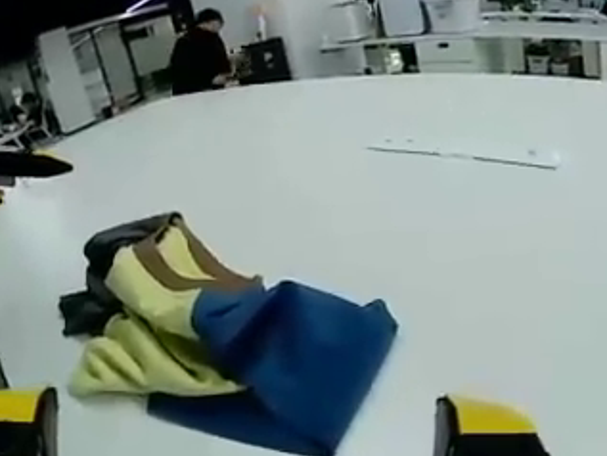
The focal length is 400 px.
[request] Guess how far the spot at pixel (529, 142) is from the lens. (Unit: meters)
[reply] ~0.528 m
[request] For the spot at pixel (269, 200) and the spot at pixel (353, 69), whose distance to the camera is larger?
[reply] The spot at pixel (353, 69)
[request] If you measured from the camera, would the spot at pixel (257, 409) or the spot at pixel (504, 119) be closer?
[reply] The spot at pixel (257, 409)
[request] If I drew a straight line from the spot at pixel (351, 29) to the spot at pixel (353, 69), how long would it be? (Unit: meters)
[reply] ~0.613 m
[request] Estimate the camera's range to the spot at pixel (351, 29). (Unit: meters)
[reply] ~2.504 m
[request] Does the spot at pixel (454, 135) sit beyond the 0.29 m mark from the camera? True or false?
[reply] True
